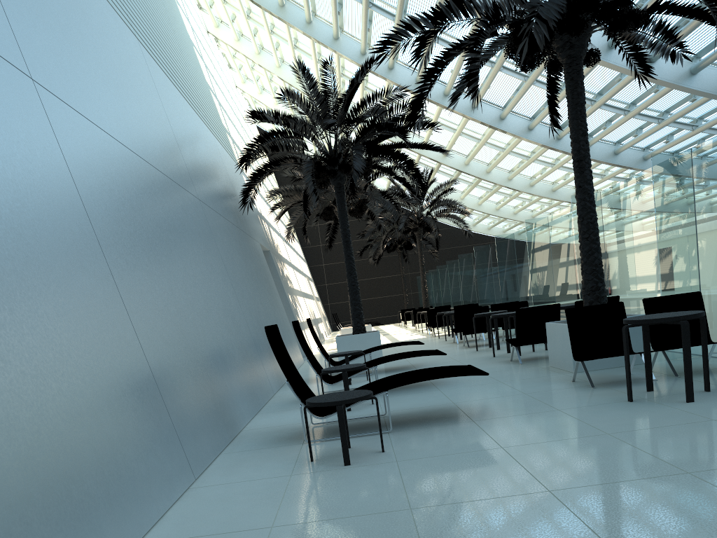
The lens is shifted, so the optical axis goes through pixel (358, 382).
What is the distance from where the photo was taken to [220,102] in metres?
19.0

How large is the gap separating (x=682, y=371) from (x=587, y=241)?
7.46 feet

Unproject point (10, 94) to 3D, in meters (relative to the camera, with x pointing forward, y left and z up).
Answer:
(4.10, 2.34, 1.94)

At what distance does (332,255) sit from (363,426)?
108 feet

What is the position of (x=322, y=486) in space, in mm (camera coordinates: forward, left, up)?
(4302, 254, -732)

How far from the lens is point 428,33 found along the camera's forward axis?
901 centimetres

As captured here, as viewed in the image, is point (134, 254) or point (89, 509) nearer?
point (89, 509)

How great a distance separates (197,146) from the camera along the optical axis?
11.4 meters

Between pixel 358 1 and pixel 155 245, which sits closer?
pixel 155 245

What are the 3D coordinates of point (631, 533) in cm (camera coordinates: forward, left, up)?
(285, -128, -70)

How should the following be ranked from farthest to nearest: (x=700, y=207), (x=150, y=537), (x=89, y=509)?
(x=700, y=207) → (x=150, y=537) → (x=89, y=509)

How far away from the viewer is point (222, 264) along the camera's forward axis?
9508mm

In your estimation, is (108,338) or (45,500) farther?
(108,338)

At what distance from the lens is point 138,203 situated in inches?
242

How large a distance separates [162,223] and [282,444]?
2.91 metres

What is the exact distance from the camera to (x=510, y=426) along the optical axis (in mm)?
5412

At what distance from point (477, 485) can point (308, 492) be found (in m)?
1.15

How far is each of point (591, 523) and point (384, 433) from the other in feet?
9.56

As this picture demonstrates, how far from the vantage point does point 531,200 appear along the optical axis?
28.6 m

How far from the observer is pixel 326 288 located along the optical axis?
38.4 meters

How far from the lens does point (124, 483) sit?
371cm

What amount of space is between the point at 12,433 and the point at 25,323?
28.7 inches

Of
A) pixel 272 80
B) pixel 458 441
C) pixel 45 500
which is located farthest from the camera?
pixel 272 80
